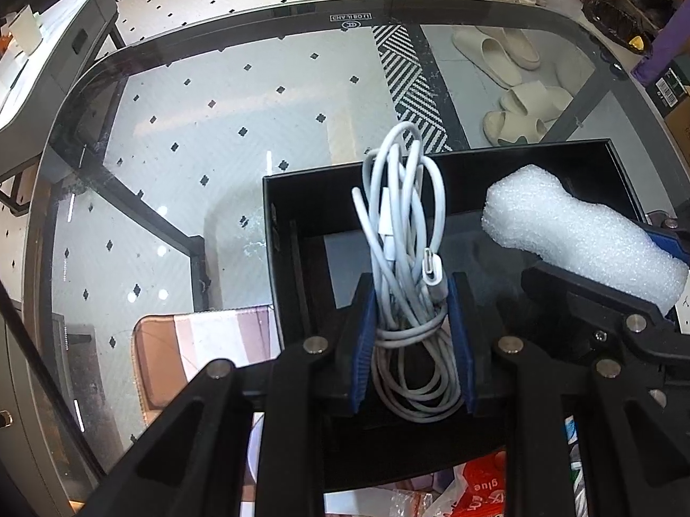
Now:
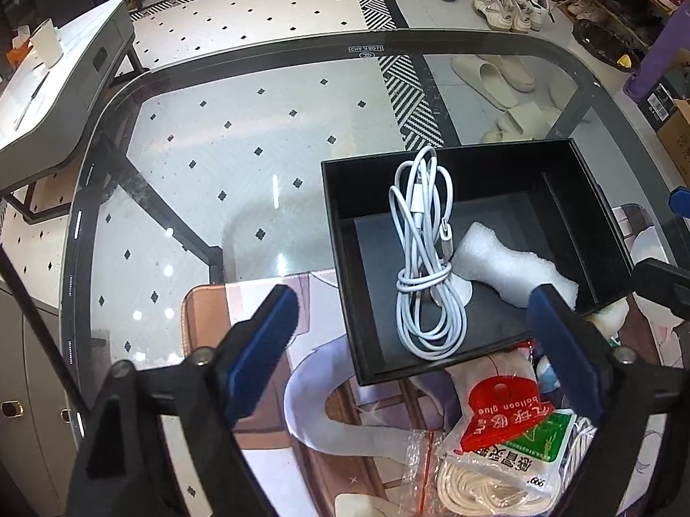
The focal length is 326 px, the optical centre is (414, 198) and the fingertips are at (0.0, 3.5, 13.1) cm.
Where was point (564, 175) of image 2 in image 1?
[595, 182]
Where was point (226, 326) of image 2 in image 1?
[177, 367]
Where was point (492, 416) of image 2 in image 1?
[490, 492]
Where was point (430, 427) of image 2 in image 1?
[416, 486]
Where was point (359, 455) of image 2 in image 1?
[335, 513]
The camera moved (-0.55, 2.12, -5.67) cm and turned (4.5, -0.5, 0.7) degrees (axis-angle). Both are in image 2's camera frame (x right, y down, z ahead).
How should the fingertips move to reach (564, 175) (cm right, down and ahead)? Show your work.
In image 1: (595, 182)
Lens distortion: too large to triangulate
Estimated depth: about 22.0 cm
Right of the camera: about 11.0 cm
Down from the camera: about -1.7 cm
From the fingertips = (right, down, depth) - fingertips = (11.0, -1.7, 22.0) - (0.0, 3.5, 13.1) = (11.0, -5.2, 8.9) cm
If I closed now, would that point be between the fingertips? no
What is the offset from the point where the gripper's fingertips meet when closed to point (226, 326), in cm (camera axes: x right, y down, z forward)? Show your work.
In image 1: (177, 367)
Lens distortion: too large to triangulate
Estimated depth: about 17.8 cm
Right of the camera: about -12.5 cm
Down from the camera: about 8.5 cm
From the fingertips = (right, down, depth) - fingertips = (-12.5, 8.5, 17.8) - (0.0, 3.5, 13.1) = (-12.5, 5.0, 4.7) cm
If I closed now, would that point be between the fingertips? no
